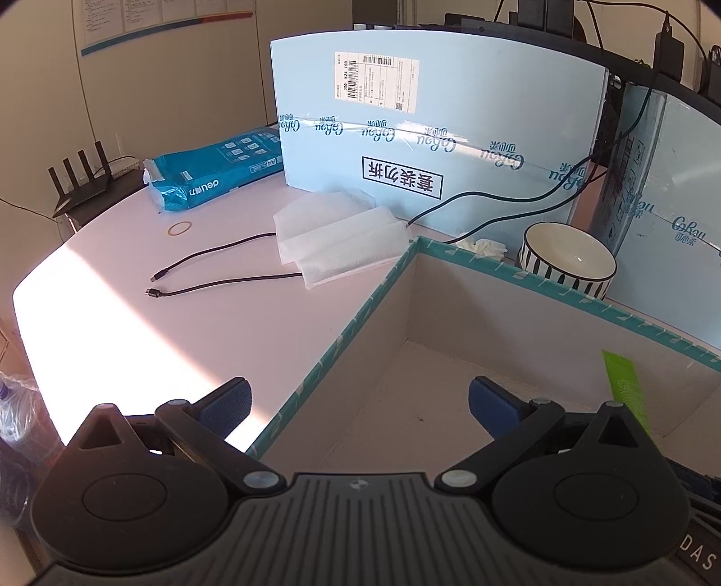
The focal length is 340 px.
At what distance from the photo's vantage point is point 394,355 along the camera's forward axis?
305mm

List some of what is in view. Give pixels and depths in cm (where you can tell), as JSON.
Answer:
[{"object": "rubber band", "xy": [179, 229]}, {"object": "blue paper pack", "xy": [212, 176], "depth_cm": 55.3}, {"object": "striped bowl", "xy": [568, 266]}]

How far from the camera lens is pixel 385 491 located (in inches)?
2.23

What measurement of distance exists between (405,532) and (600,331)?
23.3 cm

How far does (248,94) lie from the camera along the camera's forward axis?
1.791 m

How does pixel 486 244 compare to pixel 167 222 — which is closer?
pixel 486 244

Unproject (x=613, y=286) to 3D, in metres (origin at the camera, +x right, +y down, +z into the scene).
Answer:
(0.326, -0.021, 0.341)

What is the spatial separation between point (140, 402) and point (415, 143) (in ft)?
1.434

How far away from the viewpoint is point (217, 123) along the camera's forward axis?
170.9cm

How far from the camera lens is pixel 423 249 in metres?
0.249

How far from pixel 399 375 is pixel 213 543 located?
0.854ft

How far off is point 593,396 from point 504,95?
12.52 inches

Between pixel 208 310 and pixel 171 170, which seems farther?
pixel 171 170

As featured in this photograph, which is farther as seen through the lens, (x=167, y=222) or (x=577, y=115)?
(x=167, y=222)

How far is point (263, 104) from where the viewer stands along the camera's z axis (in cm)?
193.6

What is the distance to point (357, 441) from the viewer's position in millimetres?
249

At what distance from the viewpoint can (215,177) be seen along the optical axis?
0.556 meters

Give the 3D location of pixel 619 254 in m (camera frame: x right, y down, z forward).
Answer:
(0.313, -0.058, 0.315)
